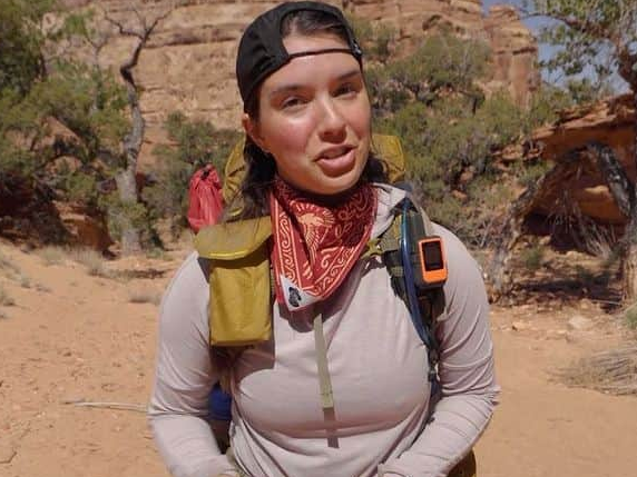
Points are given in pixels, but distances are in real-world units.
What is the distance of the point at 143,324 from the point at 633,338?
5.62 metres

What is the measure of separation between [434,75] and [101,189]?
1047cm

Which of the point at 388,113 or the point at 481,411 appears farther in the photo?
the point at 388,113

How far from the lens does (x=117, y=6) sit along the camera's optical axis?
45.5 metres

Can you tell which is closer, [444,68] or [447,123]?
[447,123]

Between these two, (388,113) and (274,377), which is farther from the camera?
(388,113)

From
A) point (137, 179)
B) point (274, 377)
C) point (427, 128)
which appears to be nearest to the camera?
point (274, 377)

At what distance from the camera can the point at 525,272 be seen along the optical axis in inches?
440

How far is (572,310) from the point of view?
8717 millimetres

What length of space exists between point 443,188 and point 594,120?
311 cm

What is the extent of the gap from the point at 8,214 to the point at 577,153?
1398 centimetres

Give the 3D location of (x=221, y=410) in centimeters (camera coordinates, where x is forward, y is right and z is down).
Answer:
(114, -20, 35)

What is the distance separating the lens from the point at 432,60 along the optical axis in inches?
728

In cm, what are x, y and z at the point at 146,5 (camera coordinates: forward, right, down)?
(4346, -1262, -1699)

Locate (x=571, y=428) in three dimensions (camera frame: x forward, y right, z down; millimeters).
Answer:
(4406, 1928, 1457)

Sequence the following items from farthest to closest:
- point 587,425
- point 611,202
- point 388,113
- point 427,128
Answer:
1. point 388,113
2. point 427,128
3. point 611,202
4. point 587,425

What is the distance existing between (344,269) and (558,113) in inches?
499

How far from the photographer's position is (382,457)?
1.04 meters

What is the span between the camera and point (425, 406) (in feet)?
3.58

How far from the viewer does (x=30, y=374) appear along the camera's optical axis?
16.5ft

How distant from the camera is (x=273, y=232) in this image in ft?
3.47

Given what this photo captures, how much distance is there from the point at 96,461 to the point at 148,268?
34.7ft

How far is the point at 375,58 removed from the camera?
20.8 meters
